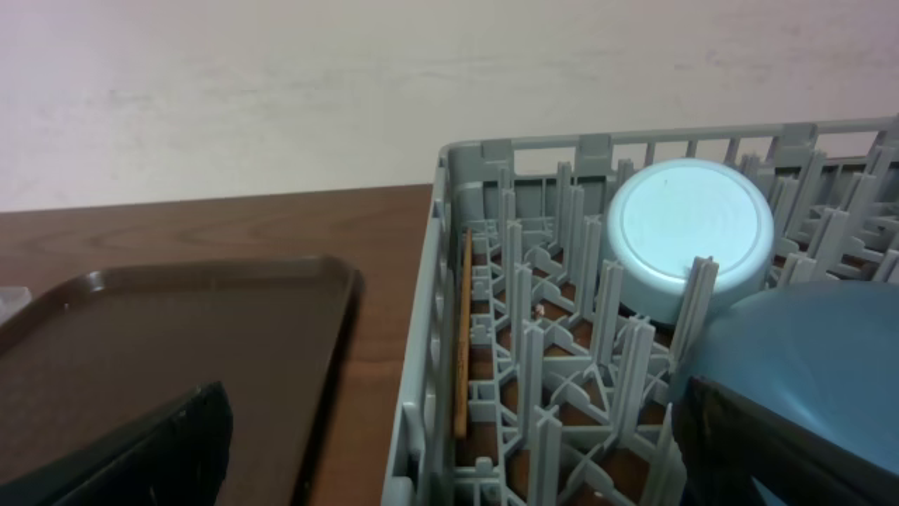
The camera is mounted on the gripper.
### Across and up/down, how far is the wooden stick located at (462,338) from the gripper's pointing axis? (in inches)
You'd move 0.4 inches right and 4.6 inches down.

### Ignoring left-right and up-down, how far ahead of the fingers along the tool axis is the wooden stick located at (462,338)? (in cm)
19.5 centimetres in the pointing direction.

